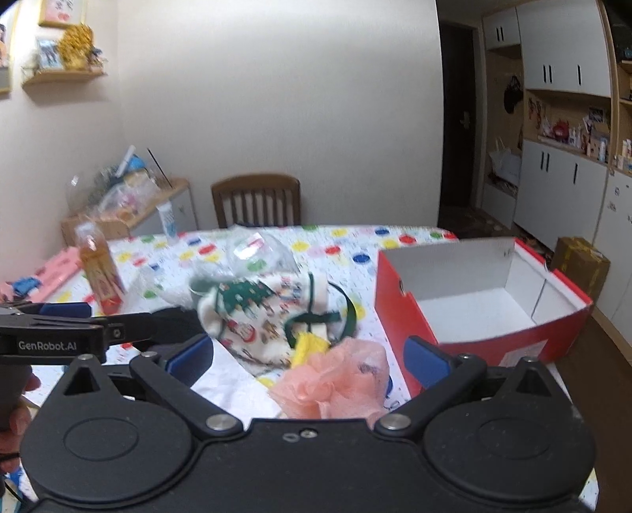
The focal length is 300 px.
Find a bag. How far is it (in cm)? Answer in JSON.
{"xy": [255, 316], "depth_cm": 36.8}
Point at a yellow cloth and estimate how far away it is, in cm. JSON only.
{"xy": [308, 342], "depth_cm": 36.7}
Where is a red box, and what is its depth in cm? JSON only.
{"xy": [488, 298], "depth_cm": 46.3}
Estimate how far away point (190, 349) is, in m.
0.105
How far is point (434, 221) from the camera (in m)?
1.462
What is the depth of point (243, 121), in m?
1.225
